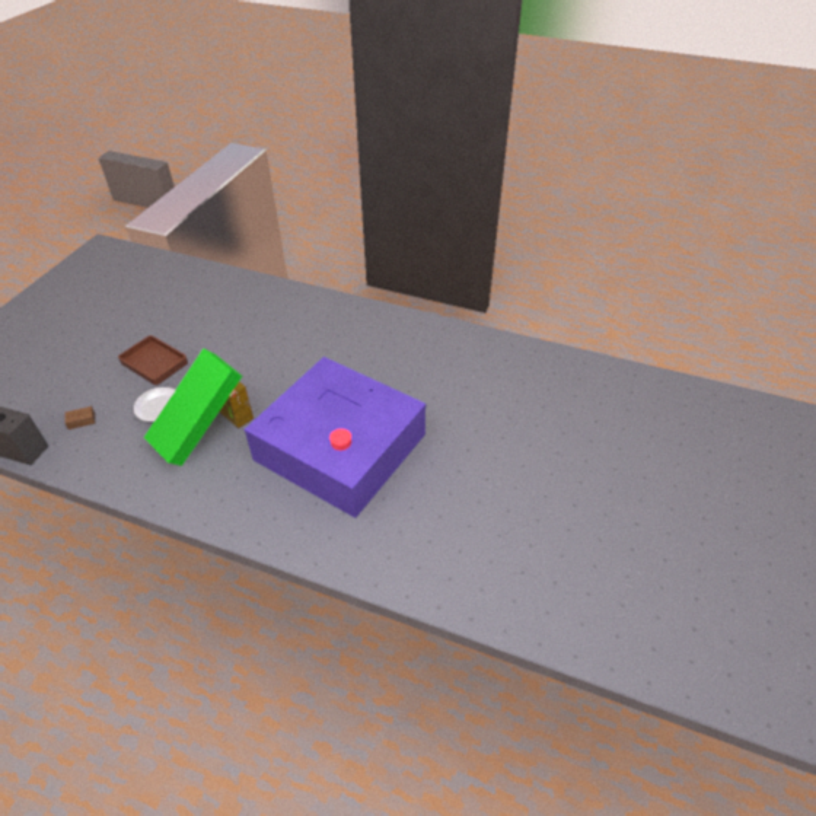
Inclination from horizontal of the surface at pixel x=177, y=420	36°
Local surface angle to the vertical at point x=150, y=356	90°
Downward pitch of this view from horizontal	47°
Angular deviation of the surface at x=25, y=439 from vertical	0°
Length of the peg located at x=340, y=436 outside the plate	1.3 cm
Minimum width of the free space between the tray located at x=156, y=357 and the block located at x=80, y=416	10.3 cm
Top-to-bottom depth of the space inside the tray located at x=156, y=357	1.3 cm
